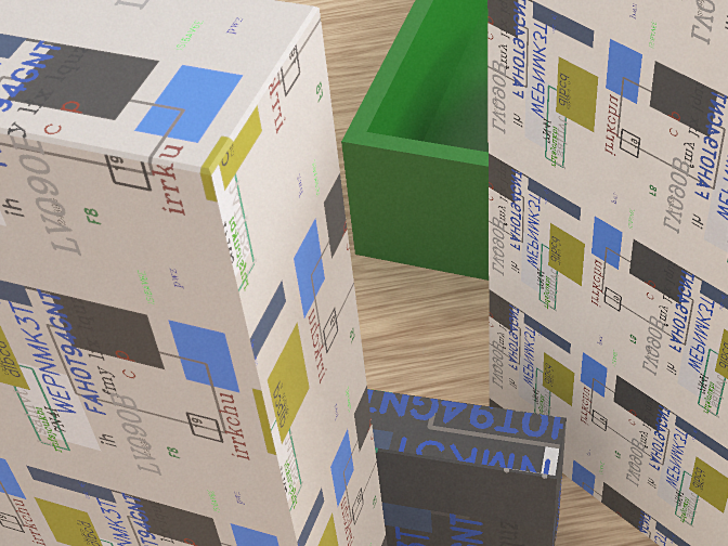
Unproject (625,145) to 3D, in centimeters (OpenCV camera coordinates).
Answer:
(7.9, -3.8, 35.9)

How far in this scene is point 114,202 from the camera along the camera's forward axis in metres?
0.23

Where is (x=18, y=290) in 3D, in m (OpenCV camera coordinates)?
(-0.076, 0.004, 0.267)

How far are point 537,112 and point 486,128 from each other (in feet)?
0.91

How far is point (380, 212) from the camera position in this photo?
1.890 feet

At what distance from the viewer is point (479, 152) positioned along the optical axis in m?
0.54

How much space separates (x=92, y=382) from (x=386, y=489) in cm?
19.3

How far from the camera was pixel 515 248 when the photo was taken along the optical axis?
43.6 cm

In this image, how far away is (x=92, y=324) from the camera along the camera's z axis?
0.874ft

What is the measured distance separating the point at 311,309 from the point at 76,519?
11.4cm

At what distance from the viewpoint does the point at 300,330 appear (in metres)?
0.28

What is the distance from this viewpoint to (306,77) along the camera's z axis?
0.25 metres

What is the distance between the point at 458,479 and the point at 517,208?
0.333 ft

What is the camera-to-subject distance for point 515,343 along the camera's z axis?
47.5 centimetres

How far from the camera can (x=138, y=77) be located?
0.773 feet

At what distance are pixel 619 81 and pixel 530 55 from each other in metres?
0.03

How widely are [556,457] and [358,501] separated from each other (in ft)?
0.33

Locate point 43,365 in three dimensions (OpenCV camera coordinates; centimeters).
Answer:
(-7.6, 2.2, 28.8)
